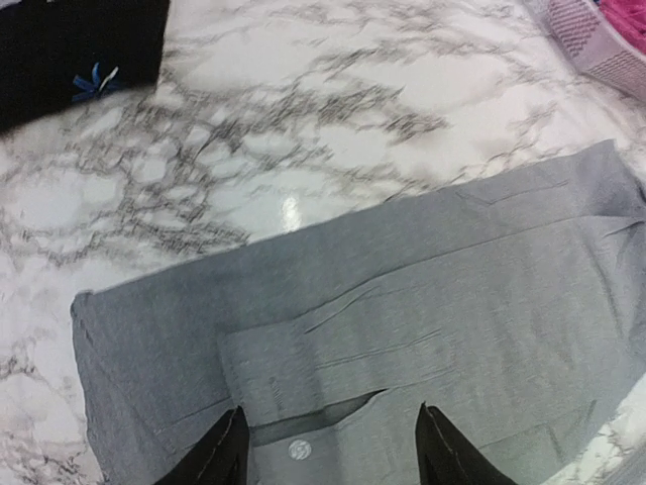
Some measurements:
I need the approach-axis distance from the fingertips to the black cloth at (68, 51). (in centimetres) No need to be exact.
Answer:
20 centimetres
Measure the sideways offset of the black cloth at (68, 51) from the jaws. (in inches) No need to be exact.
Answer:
9 inches to the left
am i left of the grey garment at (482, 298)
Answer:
yes
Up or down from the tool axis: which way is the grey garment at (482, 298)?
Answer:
down
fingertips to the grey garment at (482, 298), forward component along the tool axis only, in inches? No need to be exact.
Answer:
5 inches
